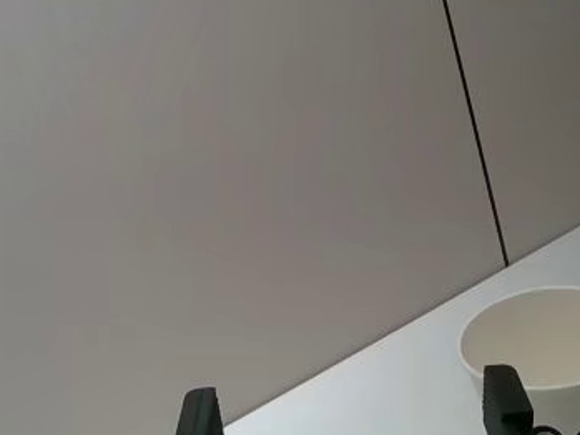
Find the depth of the surface at x=178, y=334.

It's 50.0 cm away.

Tell me the distance from the camera to the surface at x=527, y=249.

It's about 63.0 cm away.

Is the surface at x=441, y=82 more remote from the camera than the surface at x=19, y=183? Write 1 for yes and 0 for no.

1

From the camera, how far is the surface at x=326, y=434?

47.8 cm or so.

The surface at x=398, y=135 is how far from the camera?

Approximately 54.6 cm.

I'd like the distance from the camera to the surface at x=562, y=4.

The depth is 58.7 cm.

